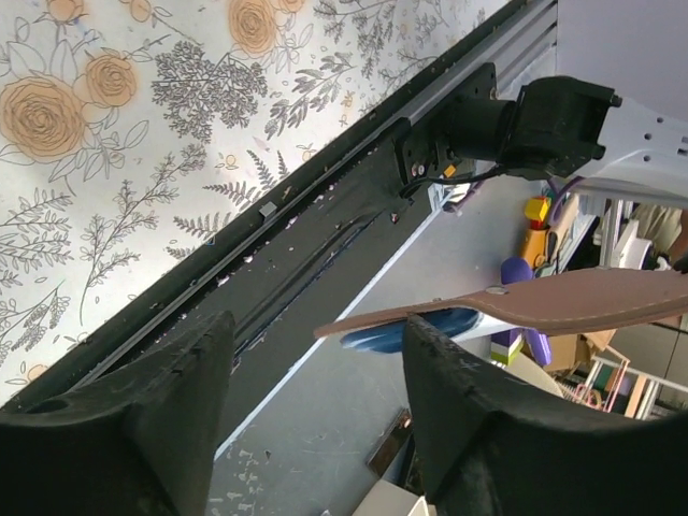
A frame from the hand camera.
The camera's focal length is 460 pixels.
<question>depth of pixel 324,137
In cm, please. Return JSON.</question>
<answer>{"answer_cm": 38}</answer>
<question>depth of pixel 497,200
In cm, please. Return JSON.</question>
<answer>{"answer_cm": 67}</answer>
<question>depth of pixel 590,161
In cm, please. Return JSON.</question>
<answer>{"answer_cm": 42}</answer>
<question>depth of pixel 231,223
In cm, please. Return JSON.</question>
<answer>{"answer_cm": 33}</answer>
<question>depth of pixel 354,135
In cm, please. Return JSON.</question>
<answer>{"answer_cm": 41}</answer>
